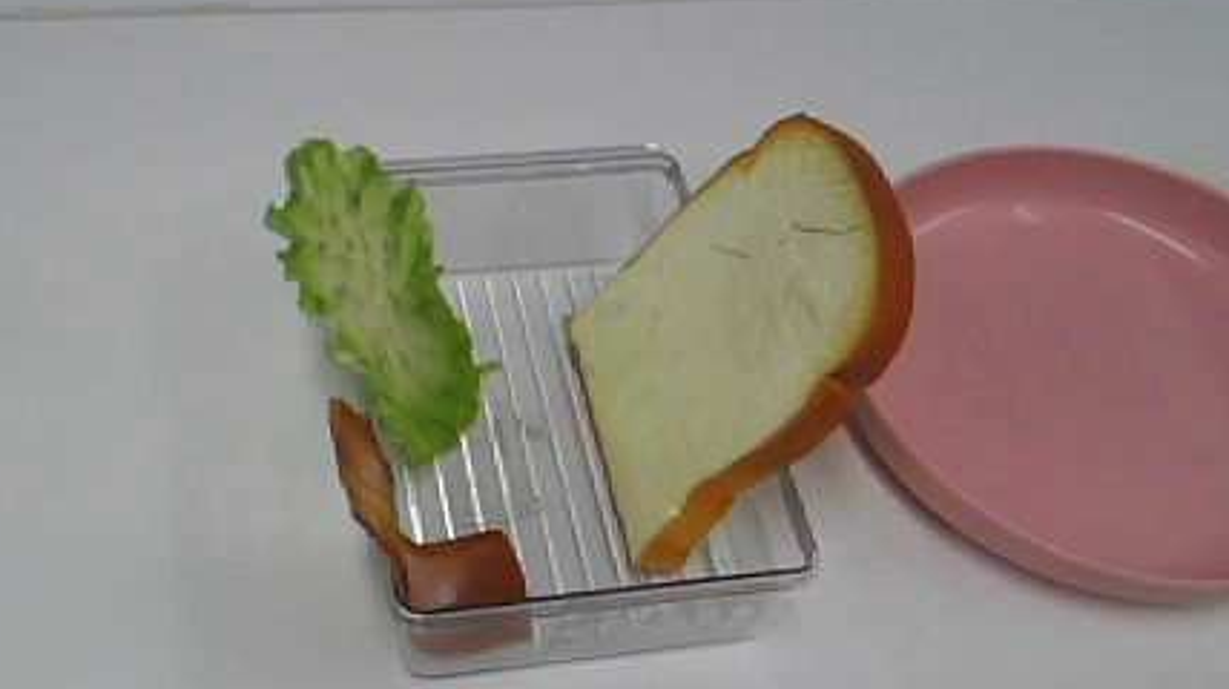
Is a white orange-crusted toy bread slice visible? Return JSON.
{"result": true}
